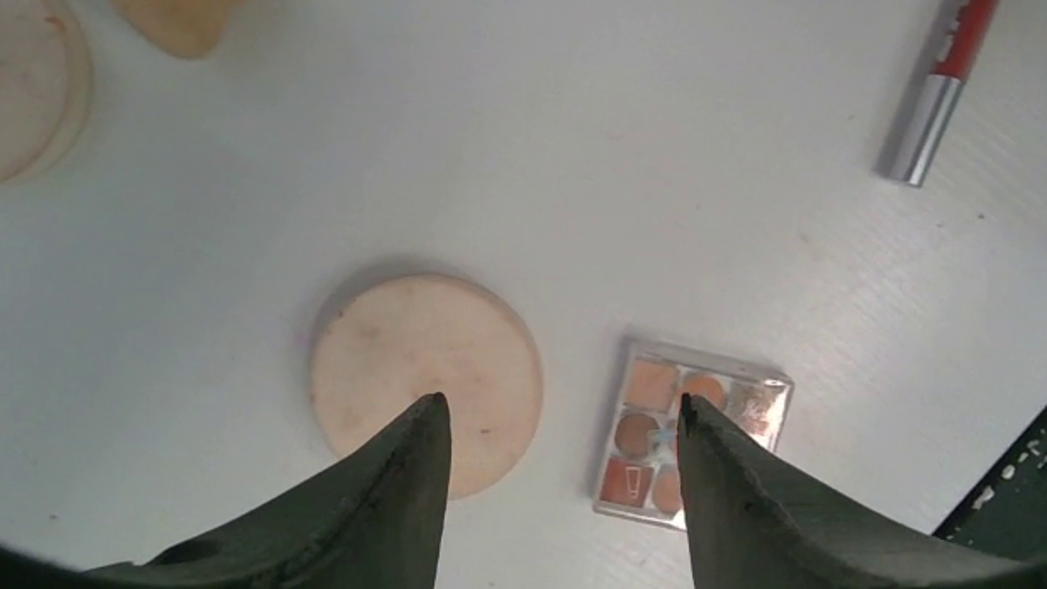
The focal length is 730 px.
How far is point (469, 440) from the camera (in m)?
0.286
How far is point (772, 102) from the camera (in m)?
0.273
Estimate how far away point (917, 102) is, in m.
0.273
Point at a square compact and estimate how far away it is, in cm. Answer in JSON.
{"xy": [669, 370], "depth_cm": 29.0}
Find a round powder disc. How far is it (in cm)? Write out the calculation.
Position in the image: (425, 336)
Endpoints: (321, 338), (538, 420)
Size in the image = sqrt((538 - 321)^2 + (420 - 338)^2) = 232 px
True size: about 8.9 cm
Distance = focal length * true size / size in the image = 730 * 8.9 / 232 = 28.0 cm
